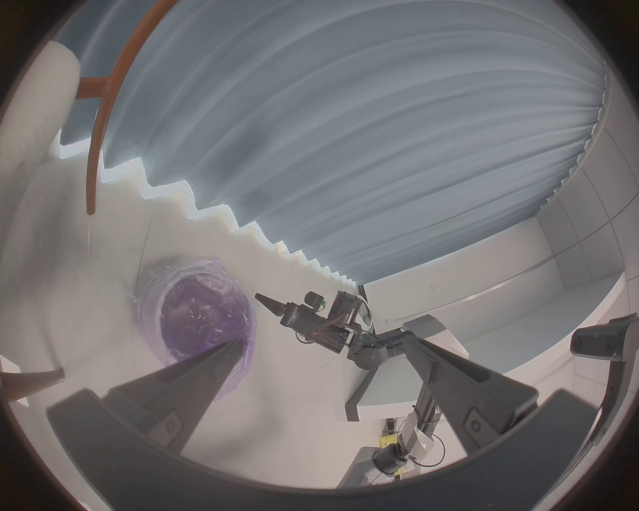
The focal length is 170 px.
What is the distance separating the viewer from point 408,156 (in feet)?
1.79

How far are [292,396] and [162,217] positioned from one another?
36.10 inches

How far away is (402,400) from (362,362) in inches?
40.07

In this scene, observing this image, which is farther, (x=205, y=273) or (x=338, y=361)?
(x=338, y=361)

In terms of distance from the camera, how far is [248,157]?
0.44m

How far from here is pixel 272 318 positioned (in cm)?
78.6

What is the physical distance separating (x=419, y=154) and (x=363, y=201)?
0.30 m

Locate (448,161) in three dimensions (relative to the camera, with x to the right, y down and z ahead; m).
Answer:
(0.538, -0.393, 0.560)

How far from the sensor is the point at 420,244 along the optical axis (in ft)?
4.34

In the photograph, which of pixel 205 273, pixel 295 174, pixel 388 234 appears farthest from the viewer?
pixel 388 234

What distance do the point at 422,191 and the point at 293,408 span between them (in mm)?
1185

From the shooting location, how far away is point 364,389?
47.40 inches

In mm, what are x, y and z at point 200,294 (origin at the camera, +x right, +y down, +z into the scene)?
(-256, 84, 322)

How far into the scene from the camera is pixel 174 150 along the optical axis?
35.2cm

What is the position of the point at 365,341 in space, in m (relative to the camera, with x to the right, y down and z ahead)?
(0.087, 0.161, 0.301)

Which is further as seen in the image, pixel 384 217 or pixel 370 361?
pixel 384 217

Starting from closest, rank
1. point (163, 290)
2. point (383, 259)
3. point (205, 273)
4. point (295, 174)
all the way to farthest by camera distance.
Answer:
point (163, 290), point (205, 273), point (295, 174), point (383, 259)

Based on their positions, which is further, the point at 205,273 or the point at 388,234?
the point at 388,234

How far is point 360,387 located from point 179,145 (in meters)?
1.90

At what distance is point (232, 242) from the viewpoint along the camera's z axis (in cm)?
74.8

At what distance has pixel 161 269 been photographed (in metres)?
0.43

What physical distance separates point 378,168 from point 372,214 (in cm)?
28.2

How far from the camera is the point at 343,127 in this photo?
46.9cm
